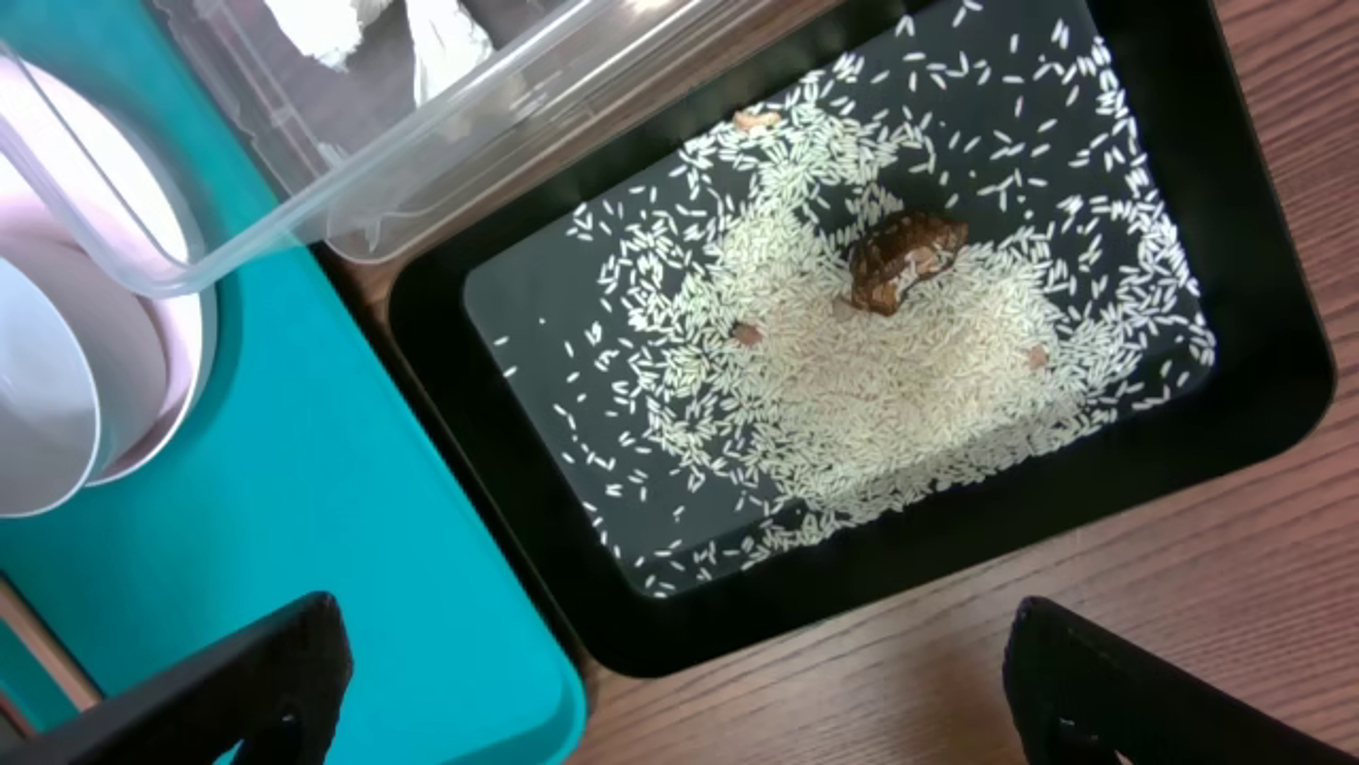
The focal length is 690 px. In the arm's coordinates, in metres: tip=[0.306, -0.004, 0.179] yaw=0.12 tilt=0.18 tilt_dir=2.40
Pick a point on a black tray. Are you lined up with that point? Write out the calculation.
Black tray: at (1253, 406)
Spot straight below the gripper: (732, 335)
Gap right in the picture ≈ 0.182 m
Gap up in the picture ≈ -0.014 m
Picture right, in the arm's axes = (cos(yaw), sin(yaw)) = (cos(0.12), sin(0.12)) = (0.993, 0.120)
Picture up, in the arm's axes = (-sin(yaw), cos(yaw)) = (-0.120, 0.993)
Move = gap right × picture right + gap up × picture up = 0.182 × (0.993, 0.120) + (-0.014) × (-0.120, 0.993) = (0.182, 0.008) m
Target = tip + move = (0.306, -0.004) + (0.182, 0.008) = (0.488, 0.004) m
Length of the move = √(0.182² + 0.008²) = 0.182 m
Lined up (within 0.02 m)? 0.182 ≥ 0.02, so no
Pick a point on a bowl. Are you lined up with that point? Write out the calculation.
Bowl: at (100, 309)
Spot straight below the gripper: (732, 335)
Gap right in the picture ≈ -0.247 m
Gap up in the picture ≈ 0.009 m
Picture right, in the arm's axes = (cos(yaw), sin(yaw)) = (cos(0.12), sin(0.12)) = (0.993, 0.120)
Picture up, in the arm's axes = (-sin(yaw), cos(yaw)) = (-0.120, 0.993)
Move = gap right × picture right + gap up × picture up = -0.247 × (0.993, 0.120) + 0.009 × (-0.120, 0.993) = (-0.246, -0.021) m
Target = tip + move = (0.306, -0.004) + (-0.246, -0.021) = (0.060, -0.025) m
Length of the move = √((-0.246)² + (-0.021)²) = 0.247 m
Lined up (within 0.02 m)? 0.247 ≥ 0.02, so no
